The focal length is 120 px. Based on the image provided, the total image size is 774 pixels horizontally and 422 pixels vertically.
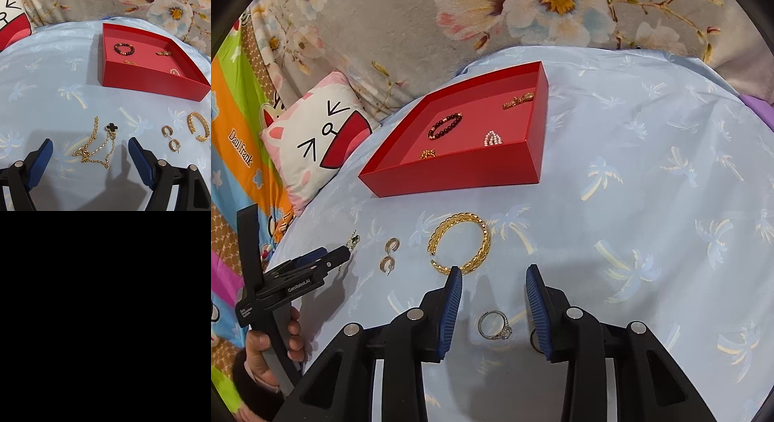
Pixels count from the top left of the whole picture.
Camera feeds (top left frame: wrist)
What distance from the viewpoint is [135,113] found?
0.17 m

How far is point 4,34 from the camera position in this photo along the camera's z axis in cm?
21.4

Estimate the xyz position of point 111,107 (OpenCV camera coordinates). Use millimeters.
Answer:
(9, 2, 166)

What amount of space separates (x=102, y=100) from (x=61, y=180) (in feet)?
0.38

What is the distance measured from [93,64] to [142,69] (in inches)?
4.25

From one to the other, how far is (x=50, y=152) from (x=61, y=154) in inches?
0.66

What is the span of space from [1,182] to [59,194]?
0.188 feet

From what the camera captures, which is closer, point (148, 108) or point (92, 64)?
point (148, 108)

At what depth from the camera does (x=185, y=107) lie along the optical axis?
0.20 meters

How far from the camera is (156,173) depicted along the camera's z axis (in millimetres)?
68

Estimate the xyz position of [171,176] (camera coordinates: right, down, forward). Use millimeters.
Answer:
(44, 45, 59)

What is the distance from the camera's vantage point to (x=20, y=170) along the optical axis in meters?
0.05

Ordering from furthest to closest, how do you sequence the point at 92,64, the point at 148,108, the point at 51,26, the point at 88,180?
the point at 51,26, the point at 92,64, the point at 148,108, the point at 88,180

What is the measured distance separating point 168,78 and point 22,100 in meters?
0.23

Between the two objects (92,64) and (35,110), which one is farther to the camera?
(92,64)

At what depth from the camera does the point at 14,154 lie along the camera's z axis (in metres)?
0.10

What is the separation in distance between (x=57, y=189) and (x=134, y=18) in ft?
1.82

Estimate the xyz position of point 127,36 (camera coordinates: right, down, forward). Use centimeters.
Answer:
(7.6, -21.9, 33.5)

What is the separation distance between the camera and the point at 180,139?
0.15 meters

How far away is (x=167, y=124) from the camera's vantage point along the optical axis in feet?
0.53

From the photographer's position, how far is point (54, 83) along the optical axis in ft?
0.59

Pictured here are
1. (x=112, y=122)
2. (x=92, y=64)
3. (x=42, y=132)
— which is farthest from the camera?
(x=92, y=64)

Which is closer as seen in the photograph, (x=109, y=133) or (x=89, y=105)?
(x=109, y=133)
